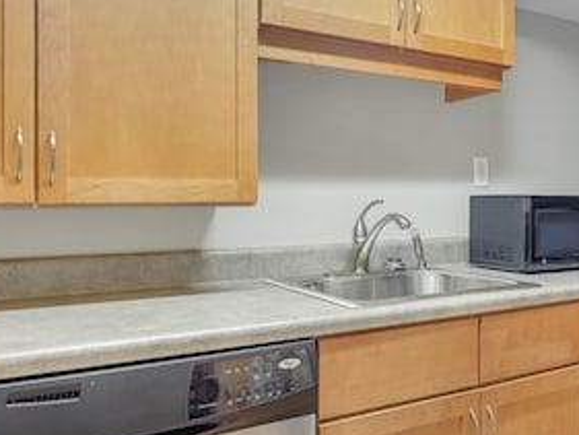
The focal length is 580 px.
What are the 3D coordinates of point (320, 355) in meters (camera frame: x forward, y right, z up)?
(1.26, 0.07, -0.30)

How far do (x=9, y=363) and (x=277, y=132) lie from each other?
3.65 feet

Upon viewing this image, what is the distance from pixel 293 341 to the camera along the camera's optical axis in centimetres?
124

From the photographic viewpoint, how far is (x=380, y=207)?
2092 millimetres

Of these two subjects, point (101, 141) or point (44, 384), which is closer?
point (44, 384)

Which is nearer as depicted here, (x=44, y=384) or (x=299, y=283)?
(x=44, y=384)

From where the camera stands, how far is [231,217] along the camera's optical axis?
6.10 feet

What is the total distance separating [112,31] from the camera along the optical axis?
1368 mm

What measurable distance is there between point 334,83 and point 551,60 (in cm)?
113

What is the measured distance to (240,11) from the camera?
1.50 metres

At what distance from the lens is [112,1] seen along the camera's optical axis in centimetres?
137

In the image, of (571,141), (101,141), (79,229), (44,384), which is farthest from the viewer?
(571,141)

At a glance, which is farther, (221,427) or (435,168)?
(435,168)

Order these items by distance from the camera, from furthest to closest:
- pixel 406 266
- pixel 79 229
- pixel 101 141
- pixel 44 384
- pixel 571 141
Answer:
pixel 571 141 → pixel 406 266 → pixel 79 229 → pixel 101 141 → pixel 44 384

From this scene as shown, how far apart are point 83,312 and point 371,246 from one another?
96 centimetres

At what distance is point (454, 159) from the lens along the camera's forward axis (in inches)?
88.3

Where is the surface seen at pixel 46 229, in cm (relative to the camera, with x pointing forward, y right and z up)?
(166, -63, -3)

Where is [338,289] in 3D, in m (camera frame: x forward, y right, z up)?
(1.92, 0.17, -0.24)

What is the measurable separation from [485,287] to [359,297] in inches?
18.2

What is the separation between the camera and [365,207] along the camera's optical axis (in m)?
2.06

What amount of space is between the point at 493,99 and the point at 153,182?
153cm

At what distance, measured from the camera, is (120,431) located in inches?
42.7

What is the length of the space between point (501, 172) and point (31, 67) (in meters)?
1.78
